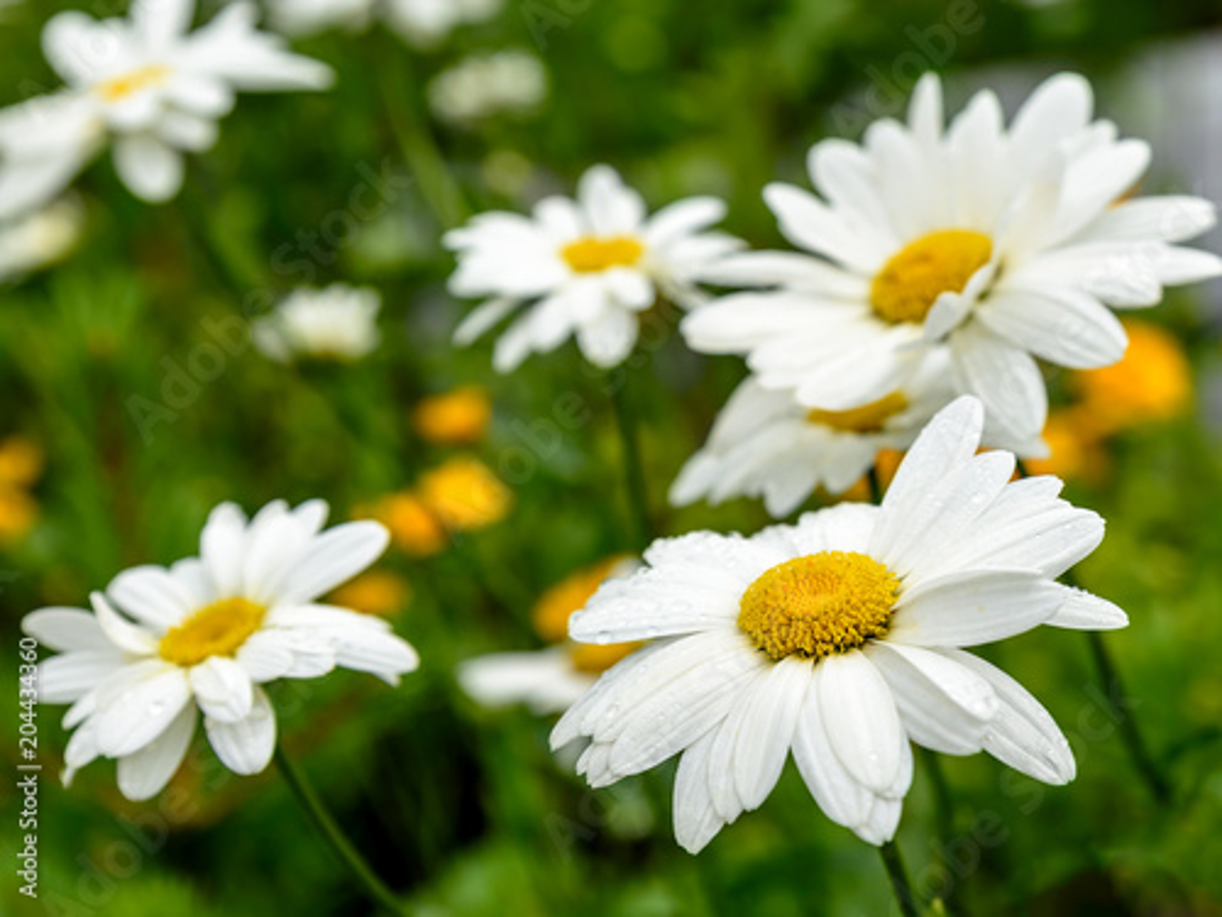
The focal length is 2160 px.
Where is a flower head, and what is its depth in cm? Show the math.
Position in the image: (841, 644)
Edges: (558, 747), (1101, 536)
Size in the image = √((1101 − 558)² + (747 − 536)²) = 583 px
Actual size ≈ 7.8 cm
Distance from the camera = focal length × actual size / size in the image = 2160 × 7.8 / 583 = 28.9 cm
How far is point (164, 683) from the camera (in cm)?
32.4
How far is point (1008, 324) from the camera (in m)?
0.337
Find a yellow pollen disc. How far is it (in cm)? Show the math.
Position in the image: (819, 605)
Edges: (739, 622), (898, 588)
Size in the image = √((898 − 739)² + (622 − 588)²) = 163 px
Actual size ≈ 2.2 cm
Distance from the camera = focal length × actual size / size in the image = 2160 × 2.2 / 163 = 29.2 cm
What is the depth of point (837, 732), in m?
0.278
